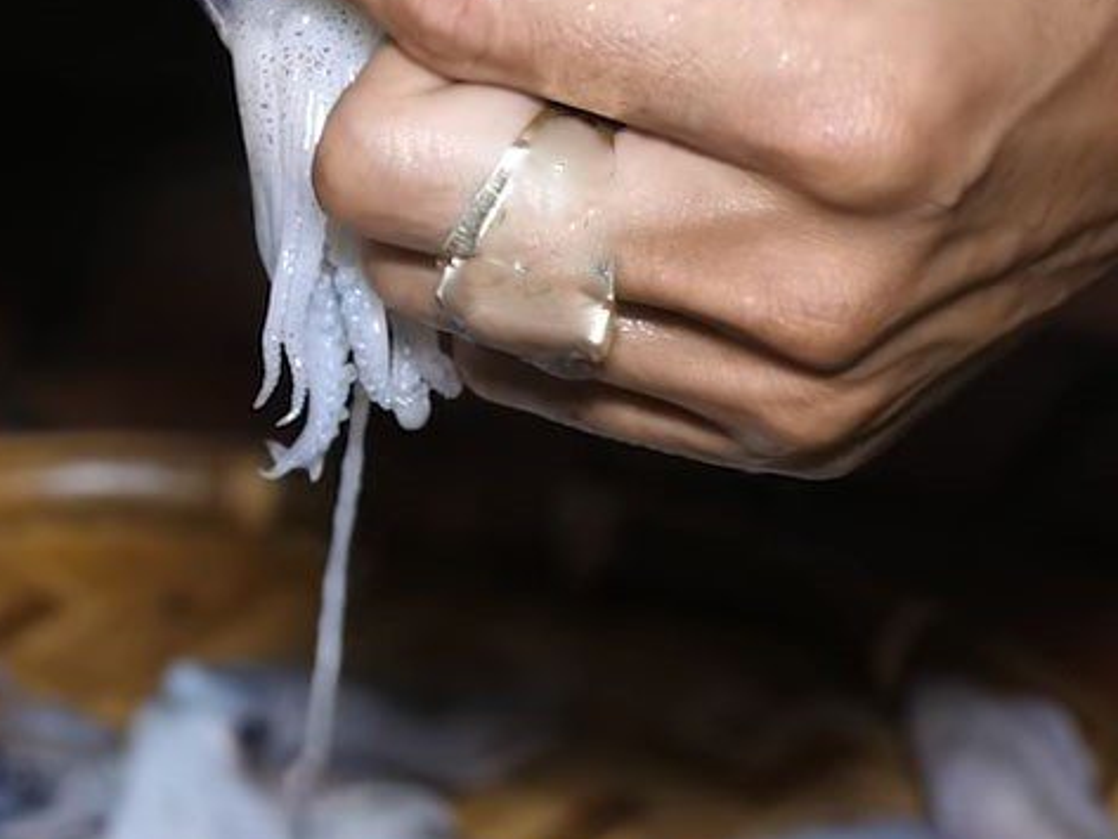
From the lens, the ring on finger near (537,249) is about 49.5 cm away.
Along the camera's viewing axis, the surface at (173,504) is 73.8 cm out.
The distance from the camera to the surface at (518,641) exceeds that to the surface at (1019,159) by 20.9 cm.
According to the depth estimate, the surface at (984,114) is 48.8 cm from the camera.
